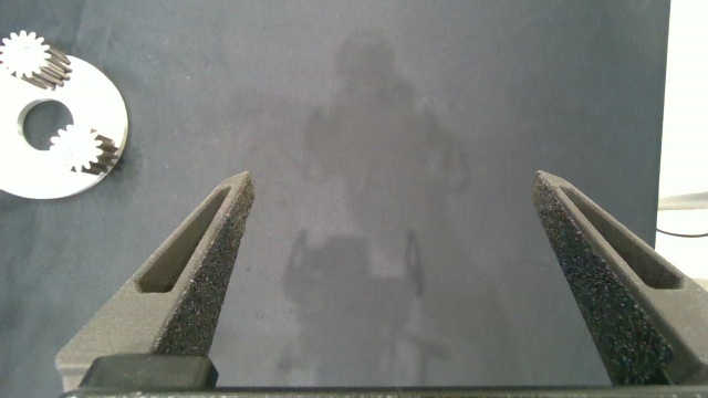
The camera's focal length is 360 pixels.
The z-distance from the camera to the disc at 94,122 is 336 millimetres.
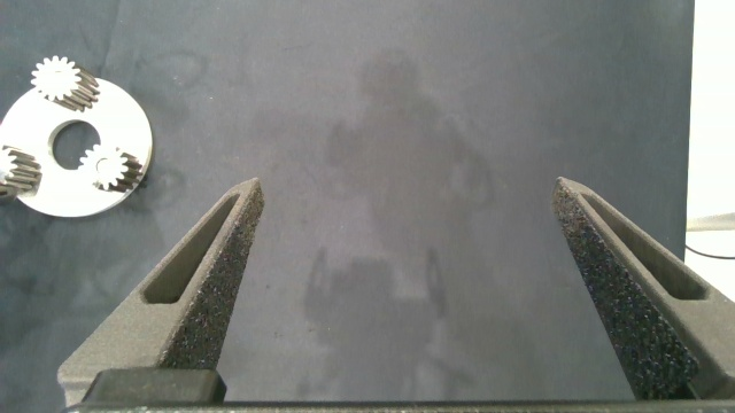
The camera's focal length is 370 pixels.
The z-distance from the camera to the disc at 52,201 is 349 millimetres.
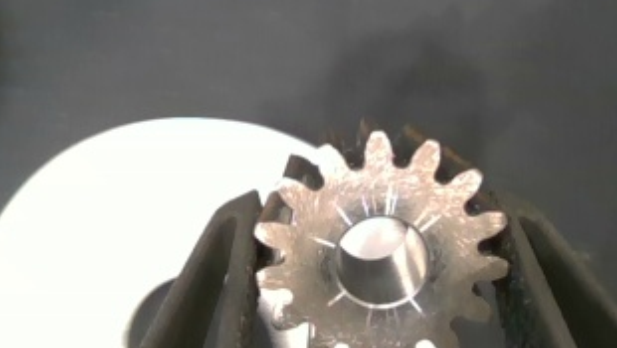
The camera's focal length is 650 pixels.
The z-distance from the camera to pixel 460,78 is 176 millimetres.
